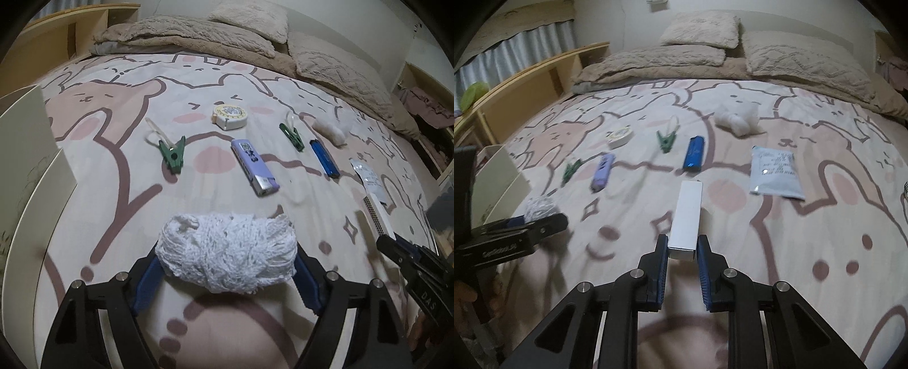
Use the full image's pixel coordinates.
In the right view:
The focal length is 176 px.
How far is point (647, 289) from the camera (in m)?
0.070
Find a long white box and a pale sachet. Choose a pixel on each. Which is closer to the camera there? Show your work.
Long white box: pixel (687, 218), depth ≈ 12.7 cm
Pale sachet: pixel (775, 173), depth ≈ 18.9 cm
Depths: 12.7 < 18.9
Closer: long white box
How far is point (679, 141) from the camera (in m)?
0.275
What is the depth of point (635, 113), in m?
0.397
